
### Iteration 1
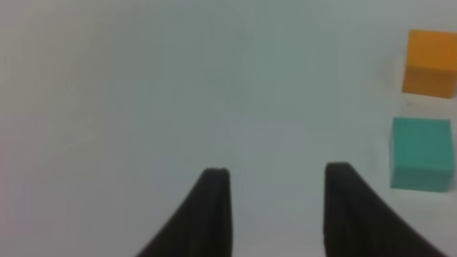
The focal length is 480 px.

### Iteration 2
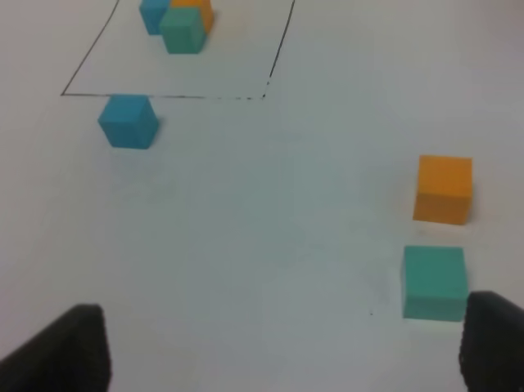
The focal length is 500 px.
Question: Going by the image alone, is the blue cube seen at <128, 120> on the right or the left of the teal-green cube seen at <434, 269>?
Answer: Left.

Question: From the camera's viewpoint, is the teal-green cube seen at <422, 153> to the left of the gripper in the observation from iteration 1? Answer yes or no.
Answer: No.

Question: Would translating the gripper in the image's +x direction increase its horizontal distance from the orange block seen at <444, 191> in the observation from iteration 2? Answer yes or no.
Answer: No.

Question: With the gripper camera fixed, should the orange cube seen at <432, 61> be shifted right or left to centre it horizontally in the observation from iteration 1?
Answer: Left.

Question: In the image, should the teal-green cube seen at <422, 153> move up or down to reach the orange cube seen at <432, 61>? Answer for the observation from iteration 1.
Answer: Up.

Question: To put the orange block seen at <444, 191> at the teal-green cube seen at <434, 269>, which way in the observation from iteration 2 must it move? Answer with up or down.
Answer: Down.

